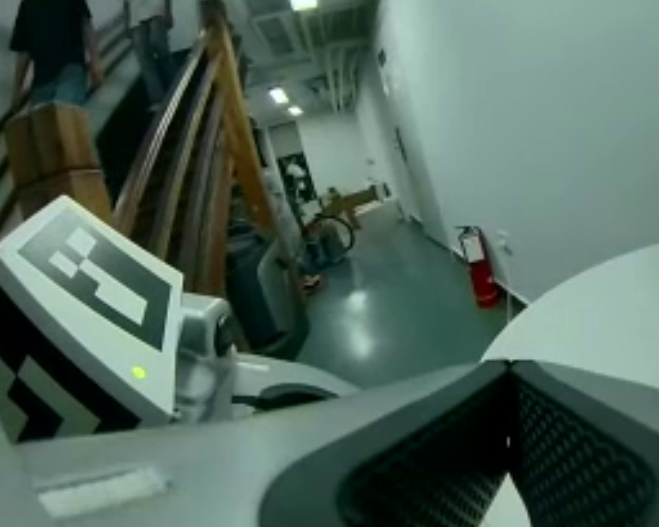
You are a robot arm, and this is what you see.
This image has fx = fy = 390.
Measure how much further back the point at 250,235 is relative to the point at 433,407.

237 centimetres, approximately.

Work out how much farther the point at 243,147 lies from the camera than the point at 196,268 does.

My estimate is 103 centimetres.

Could you tell me how far apart the point at 400,276 and the point at 433,407 really are?

I'd say 297 centimetres.

